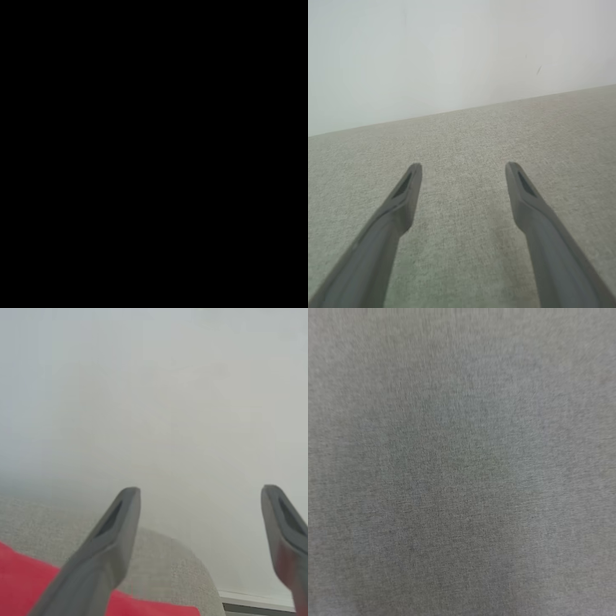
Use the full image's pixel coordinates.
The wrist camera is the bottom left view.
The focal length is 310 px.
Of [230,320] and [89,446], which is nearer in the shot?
[230,320]

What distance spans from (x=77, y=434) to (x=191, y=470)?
146mm

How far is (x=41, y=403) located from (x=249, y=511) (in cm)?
31.3

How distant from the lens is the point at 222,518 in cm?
45.5

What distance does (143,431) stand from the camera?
0.375 meters

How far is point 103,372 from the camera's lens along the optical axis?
1.111ft

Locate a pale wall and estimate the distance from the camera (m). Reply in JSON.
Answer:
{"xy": [211, 365], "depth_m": 0.332}

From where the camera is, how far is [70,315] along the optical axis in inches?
12.24

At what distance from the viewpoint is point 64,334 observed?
1.051 feet

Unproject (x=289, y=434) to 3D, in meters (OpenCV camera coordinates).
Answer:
(0.176, -0.038, 0.374)

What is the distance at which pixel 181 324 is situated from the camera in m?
0.312

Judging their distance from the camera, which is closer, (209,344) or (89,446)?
(209,344)

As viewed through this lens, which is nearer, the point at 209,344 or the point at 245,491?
the point at 209,344

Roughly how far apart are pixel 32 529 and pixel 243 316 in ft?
0.947

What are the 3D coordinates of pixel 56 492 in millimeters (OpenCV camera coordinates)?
(-126, 41, 425)

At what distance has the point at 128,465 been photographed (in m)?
0.401

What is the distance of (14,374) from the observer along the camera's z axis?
1.122ft

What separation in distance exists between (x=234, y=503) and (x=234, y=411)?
147 millimetres
